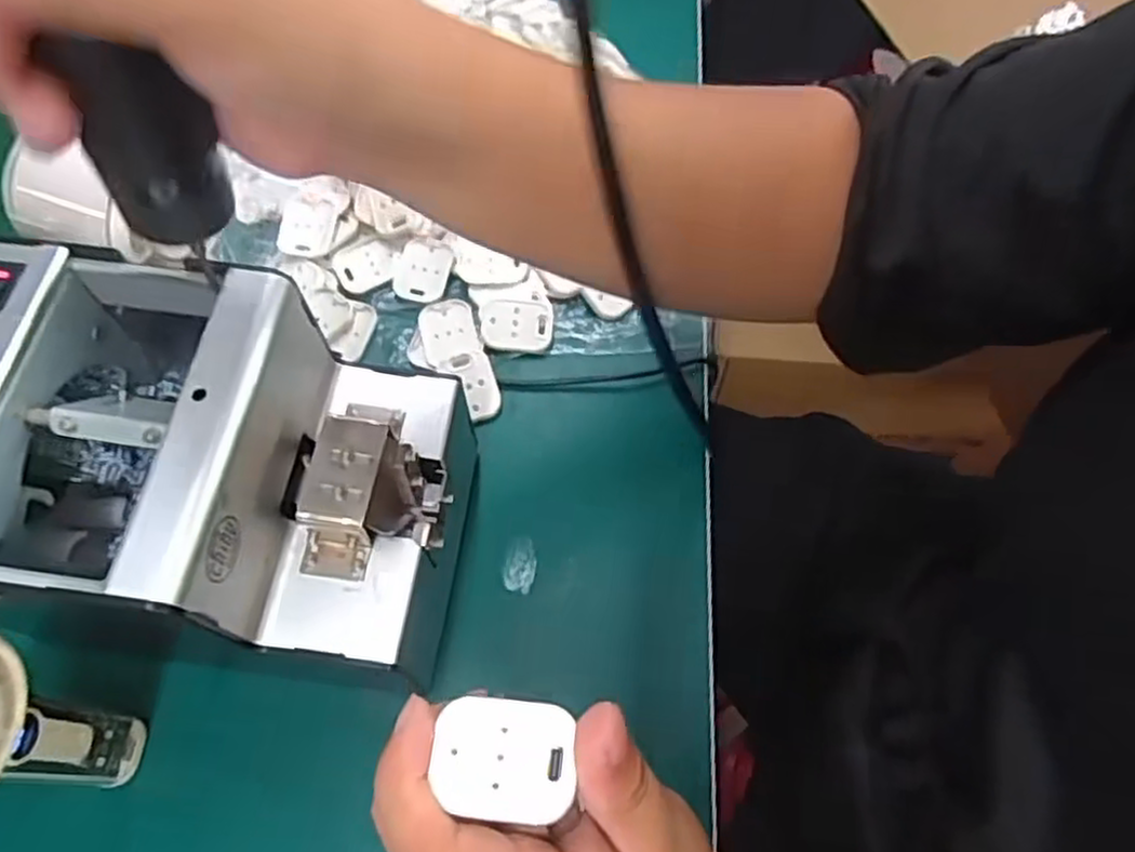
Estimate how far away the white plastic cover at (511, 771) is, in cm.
21.0
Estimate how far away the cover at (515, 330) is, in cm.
43.9
